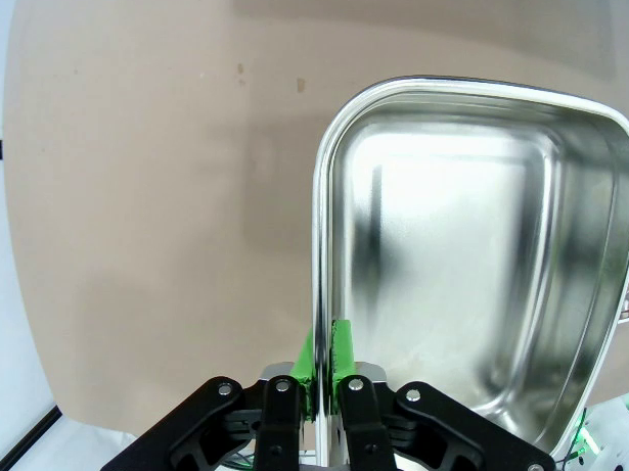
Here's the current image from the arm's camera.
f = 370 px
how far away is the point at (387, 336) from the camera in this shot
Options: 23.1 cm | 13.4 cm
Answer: 23.1 cm
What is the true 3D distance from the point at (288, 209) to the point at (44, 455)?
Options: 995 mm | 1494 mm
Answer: 1494 mm
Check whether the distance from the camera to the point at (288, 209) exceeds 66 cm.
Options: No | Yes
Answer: No
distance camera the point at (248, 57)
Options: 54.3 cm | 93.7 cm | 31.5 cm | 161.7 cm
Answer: 31.5 cm
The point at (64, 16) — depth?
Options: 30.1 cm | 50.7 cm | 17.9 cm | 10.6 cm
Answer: 30.1 cm
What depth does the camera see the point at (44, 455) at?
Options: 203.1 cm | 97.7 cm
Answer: 97.7 cm
